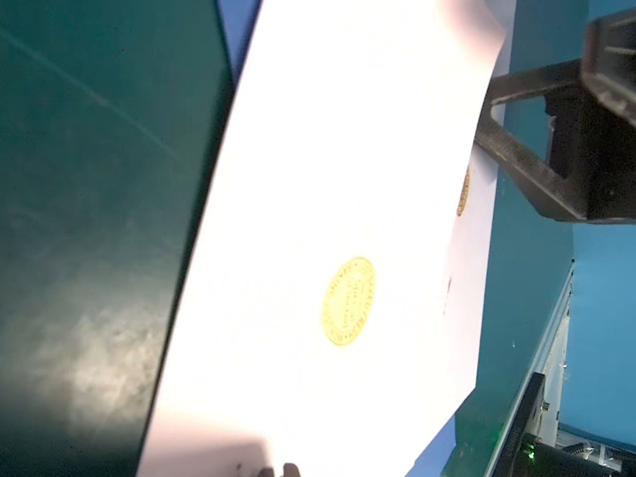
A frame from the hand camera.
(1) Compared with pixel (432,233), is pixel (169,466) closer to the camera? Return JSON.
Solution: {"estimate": true}
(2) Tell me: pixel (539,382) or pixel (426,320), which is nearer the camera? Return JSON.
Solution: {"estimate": "pixel (426,320)"}
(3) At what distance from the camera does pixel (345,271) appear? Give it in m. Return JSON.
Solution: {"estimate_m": 0.112}
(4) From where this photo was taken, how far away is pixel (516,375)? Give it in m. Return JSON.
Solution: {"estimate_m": 0.338}
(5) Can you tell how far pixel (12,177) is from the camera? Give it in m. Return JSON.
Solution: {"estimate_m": 0.047}
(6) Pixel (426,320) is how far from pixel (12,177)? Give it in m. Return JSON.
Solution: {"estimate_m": 0.149}
